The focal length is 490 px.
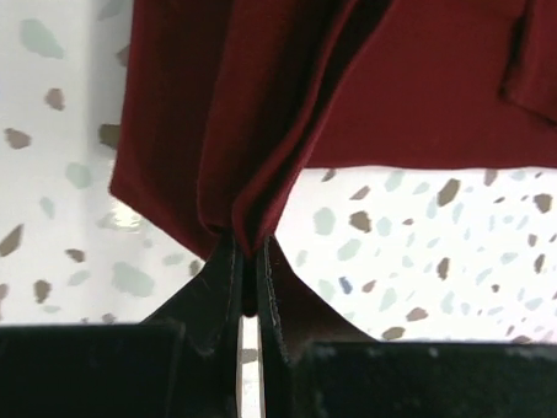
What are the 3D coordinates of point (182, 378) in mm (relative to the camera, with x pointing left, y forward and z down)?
(8, 40, 14)

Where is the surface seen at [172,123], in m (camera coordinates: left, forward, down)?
(0.044, 0.196, -0.035)

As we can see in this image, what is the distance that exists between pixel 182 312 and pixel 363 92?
213 millimetres

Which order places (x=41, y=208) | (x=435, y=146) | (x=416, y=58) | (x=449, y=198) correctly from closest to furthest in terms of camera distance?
(x=41, y=208) → (x=416, y=58) → (x=435, y=146) → (x=449, y=198)

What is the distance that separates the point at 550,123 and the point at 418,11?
0.142m

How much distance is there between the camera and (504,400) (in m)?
0.032

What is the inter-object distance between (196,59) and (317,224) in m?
0.137

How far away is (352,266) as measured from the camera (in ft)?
1.064

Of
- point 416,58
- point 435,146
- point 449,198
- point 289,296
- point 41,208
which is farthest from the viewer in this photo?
point 449,198

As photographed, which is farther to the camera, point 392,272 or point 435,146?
point 392,272

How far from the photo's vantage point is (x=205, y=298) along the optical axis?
9.3 cm

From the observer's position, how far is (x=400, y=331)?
371 millimetres

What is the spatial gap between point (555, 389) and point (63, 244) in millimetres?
238

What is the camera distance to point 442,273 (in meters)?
0.366

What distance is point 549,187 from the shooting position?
38.2 cm

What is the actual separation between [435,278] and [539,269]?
0.116 meters

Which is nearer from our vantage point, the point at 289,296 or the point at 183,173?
the point at 289,296

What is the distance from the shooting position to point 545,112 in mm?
330

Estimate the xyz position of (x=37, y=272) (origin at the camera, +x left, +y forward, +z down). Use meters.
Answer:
(0.120, 0.235, 0.031)

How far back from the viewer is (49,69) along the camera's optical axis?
20.4cm

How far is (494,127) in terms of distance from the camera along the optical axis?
1.064ft

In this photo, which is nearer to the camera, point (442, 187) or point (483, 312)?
point (442, 187)

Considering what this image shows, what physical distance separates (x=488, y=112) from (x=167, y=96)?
0.716 feet
